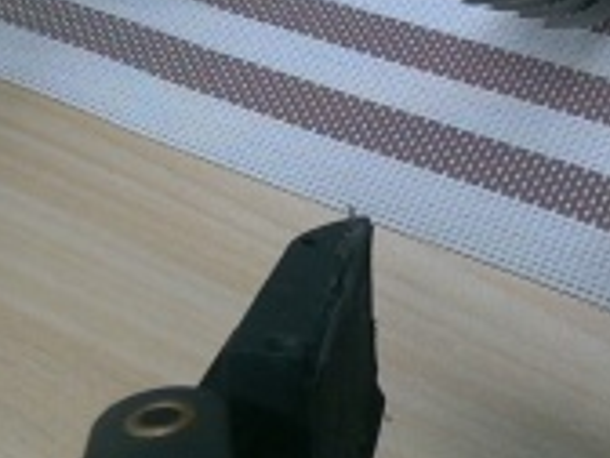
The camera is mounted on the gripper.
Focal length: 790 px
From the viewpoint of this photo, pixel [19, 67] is 0.202 m away.
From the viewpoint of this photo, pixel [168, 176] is 0.173 m away.
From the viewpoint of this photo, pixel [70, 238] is 0.172 m away.
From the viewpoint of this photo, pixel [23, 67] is 0.201 m away.
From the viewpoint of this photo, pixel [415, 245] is 0.149 m away.
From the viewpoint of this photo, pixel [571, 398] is 0.127 m away.
